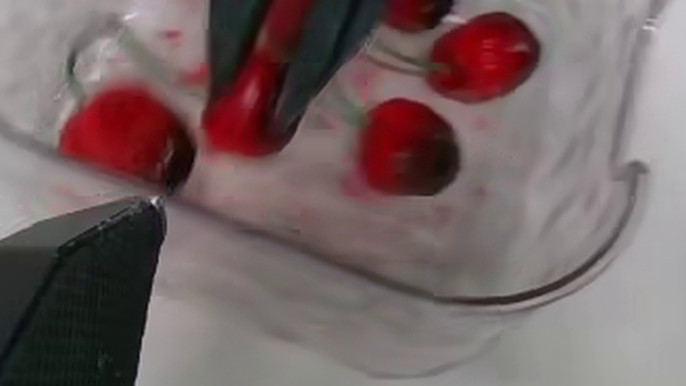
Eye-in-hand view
From where this photo was taken, how far away is the cherry at pixel x=480, y=59?
Answer:
248 mm.
longest dimension the cherry at pixel x=480, y=59
Answer:
34 mm.
would the cherry at pixel x=480, y=59 be more than 10 mm across
Answer:
Yes.
